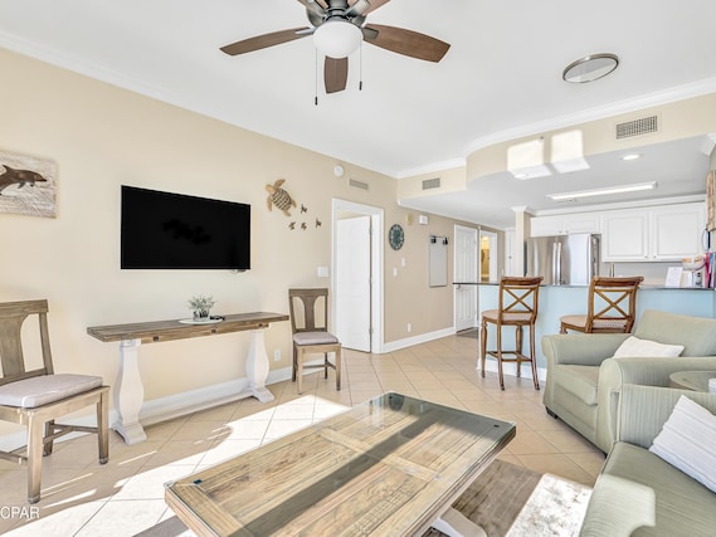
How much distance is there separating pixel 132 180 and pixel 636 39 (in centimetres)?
360

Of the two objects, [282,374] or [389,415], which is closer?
[389,415]

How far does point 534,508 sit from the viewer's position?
1771 millimetres

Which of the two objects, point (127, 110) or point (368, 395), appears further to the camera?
point (368, 395)

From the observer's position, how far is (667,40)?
2311 mm

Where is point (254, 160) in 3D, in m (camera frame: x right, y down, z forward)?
(-1.03, -1.07, 3.59)

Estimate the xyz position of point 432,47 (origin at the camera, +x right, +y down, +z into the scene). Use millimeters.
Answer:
(375, -1122, 1844)

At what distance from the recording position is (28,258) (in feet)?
7.63

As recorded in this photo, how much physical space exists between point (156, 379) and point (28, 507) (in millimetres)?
1197

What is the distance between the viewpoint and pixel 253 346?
330cm

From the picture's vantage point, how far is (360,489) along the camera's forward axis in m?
1.24

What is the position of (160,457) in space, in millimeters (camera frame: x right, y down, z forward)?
(-1247, 1191, 2262)

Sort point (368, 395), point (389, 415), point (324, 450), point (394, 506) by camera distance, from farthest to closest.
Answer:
point (368, 395) → point (389, 415) → point (324, 450) → point (394, 506)

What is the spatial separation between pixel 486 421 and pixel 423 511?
0.83 meters

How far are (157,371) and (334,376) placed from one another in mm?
1797

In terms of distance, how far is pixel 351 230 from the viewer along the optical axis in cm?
527

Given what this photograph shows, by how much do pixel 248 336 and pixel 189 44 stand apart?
244 cm

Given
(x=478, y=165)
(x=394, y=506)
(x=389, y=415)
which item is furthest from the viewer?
(x=478, y=165)

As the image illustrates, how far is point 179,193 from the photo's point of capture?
3.03 metres

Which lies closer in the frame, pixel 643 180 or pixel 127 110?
pixel 127 110

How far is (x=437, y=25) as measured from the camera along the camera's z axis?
7.15 feet

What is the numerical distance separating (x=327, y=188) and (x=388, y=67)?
6.16 feet

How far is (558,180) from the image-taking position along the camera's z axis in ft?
13.6
